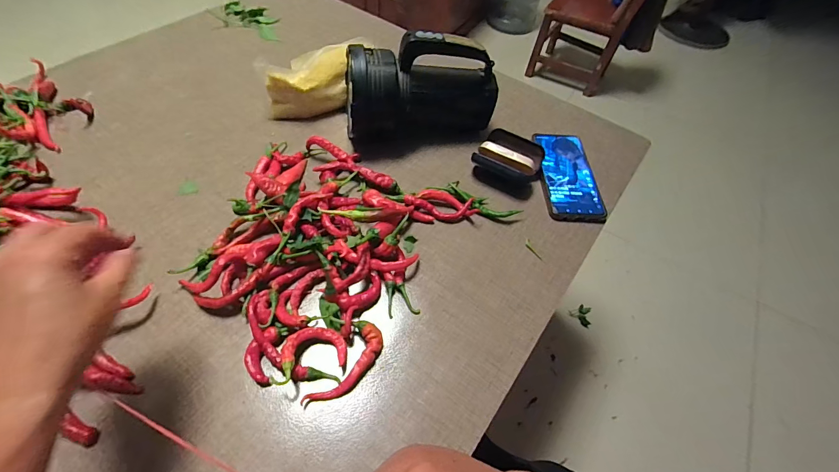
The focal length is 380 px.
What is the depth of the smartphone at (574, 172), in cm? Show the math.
Edges: (558, 134), (580, 221)
Actual span across the line of sight ≈ 12.9 cm
Span in pixels = √((580 - 558)² + (221 - 134)²) = 90 px
Depth = focal length × actual span / span in pixels = 380 × 12.9 / 90 = 54.5 cm
